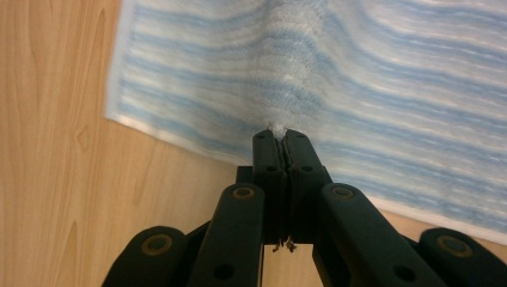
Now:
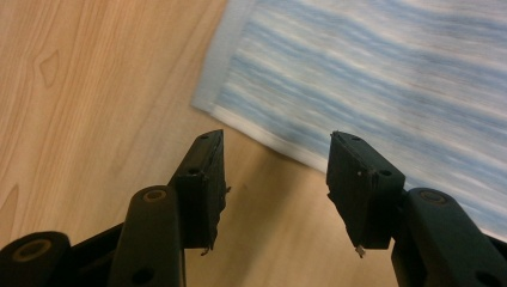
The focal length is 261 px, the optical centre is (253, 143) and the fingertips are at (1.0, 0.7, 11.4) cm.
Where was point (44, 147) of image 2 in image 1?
[88, 192]
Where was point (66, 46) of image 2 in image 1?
[91, 121]
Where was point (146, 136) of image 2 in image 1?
[152, 175]
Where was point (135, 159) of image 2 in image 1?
[148, 192]
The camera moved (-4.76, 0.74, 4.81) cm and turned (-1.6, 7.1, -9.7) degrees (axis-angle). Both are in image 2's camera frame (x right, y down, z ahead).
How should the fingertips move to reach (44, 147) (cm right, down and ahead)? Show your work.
Same point in image 1: (88, 192)
Lens distortion: small
With the camera's turn undone = (88, 192) rotated by (1.6, -7.1, 9.7) degrees = (33, 155)
Shift in x = 33 - 44 = -11 px
Pixels from centre = 33 - 253 = -220 px
Depth = (focal length × move right - pixels from centre × move ahead) / shift = (261 × (-4.76) - (-220) × 4.81) / (-11) = (-1242.36 - (-1058.2)) / (-11) = -184.16 / (-11) = 16.7 cm
Right of the camera ≈ -13.5 cm
Down from the camera ≈ 0.2 cm
From the fingertips = (right, down, depth) - fingertips = (-13.5, 0.2, 16.7) - (1.0, 0.7, 11.4) = (-14.5, -0.5, 5.3) cm
Is that point where the fingertips would close? no
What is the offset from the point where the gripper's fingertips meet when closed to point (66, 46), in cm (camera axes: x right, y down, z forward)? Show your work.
Same point in image 1: (91, 121)
Lens distortion: small
With the camera's turn undone = (91, 121) rotated by (1.6, -7.1, 9.7) degrees = (49, 79)
Shift in y = 79 - 46 = 33 px
Pixels from centre = 79 - 143 = -64 px
Depth = (focal length × move down - pixels from centre × move ahead) / shift = (261 × 0.74 - (-64) × 4.81) / 33 = (193.14 - (-307.84)) / 33 = 500.98 / 33 = 15.2 cm
Right of the camera ≈ -11.1 cm
Down from the camera ≈ -5.8 cm
From the fingertips = (right, down, depth) - fingertips = (-11.1, -5.8, 15.2) - (1.0, 0.7, 11.4) = (-12.1, -6.5, 3.8) cm
Is that point where the fingertips would close? no
